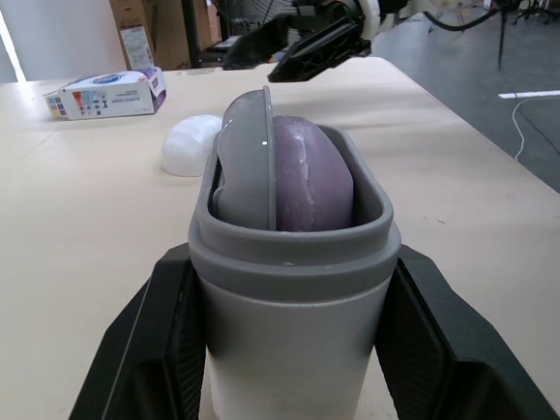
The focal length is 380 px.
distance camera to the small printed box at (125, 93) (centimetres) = 40
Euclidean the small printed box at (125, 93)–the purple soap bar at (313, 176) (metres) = 0.38
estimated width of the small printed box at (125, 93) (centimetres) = 5
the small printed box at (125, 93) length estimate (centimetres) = 13
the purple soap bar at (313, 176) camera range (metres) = 0.07
